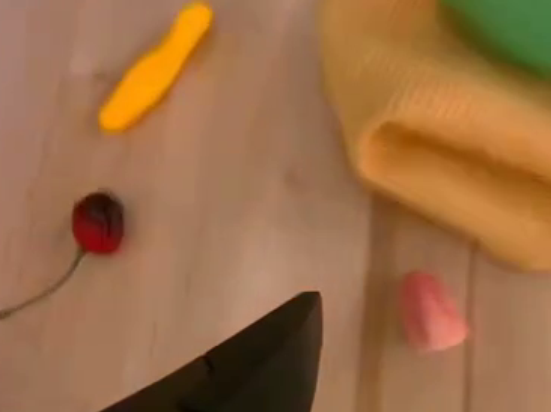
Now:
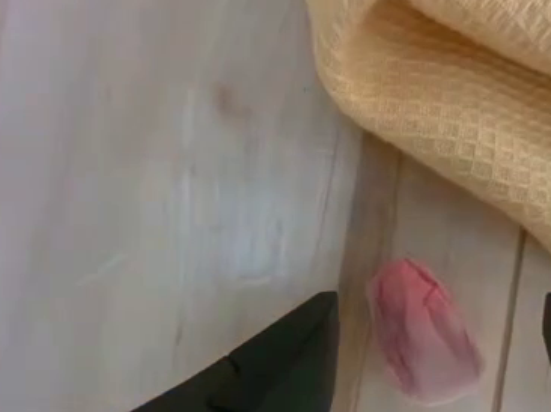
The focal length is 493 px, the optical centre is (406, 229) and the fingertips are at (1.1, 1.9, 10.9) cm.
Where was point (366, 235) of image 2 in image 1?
[382, 252]
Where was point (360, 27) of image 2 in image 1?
[374, 138]
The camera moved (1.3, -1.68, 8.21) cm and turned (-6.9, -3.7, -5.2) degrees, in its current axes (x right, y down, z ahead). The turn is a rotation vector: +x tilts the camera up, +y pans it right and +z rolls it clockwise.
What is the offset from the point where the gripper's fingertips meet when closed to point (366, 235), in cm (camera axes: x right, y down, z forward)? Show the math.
Match in image 1: (382, 252)
Lens distortion: small
Corrected for the turn = (382, 252) rotated by (6.9, 3.7, 5.2) degrees = (415, 192)
Parallax in x = 415 − 366 = 49 px
Pixels from centre = 415 − 406 = 9 px
Depth = (focal length × move right − pixels from centre × move ahead) ÷ parallax = (493 × 1.3 − 9 × 8.21) ÷ 49 = (640.9 − 73.89) ÷ 49 = 567.01 ÷ 49 = 11.6 cm
Right of the camera = (x − centre x) × depth ÷ focal length = (366 − 406) × 11.6 ÷ 493 = -0.9 cm
Down from the camera = (y − centre y) × depth ÷ focal length = (235 − 229) × 11.6 ÷ 493 = 0.1 cm
Offset = (right, down, depth) − fingertips = (-0.9, 0.1, 11.6) − (1.1, 1.9, 10.9) = (-2.0, -1.8, 0.7) cm
Is that point where the fingertips would close? maybe
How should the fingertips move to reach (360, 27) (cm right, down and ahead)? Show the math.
Match in image 1: (374, 138)
Lens distortion: small
Corrected for the turn = (374, 138) rotated by (6.9, 3.7, 5.2) degrees = (417, 74)
Parallax in x = 417 − 360 = 57 px
Pixels from centre = 417 − 406 = 11 px
Depth = (focal length × move right − pixels from centre × move ahead) ÷ parallax = (493 × 1.3 − 11 × 8.21) ÷ 57 = (640.9 − 90.31) ÷ 57 = 550.59 ÷ 57 = 9.7 cm
Right of the camera = (x − centre x) × depth ÷ focal length = (360 − 406) × 9.7 ÷ 493 = -0.9 cm
Down from the camera = (y − centre y) × depth ÷ focal length = (27 − 229) × 9.7 ÷ 493 = -4.0 cm
Offset = (right, down, depth) − fingertips = (-0.9, -4.0, 9.7) − (1.1, 1.9, 10.9) = (-2.0, -5.9, -1.2) cm
Is that point where the fingertips would close? no
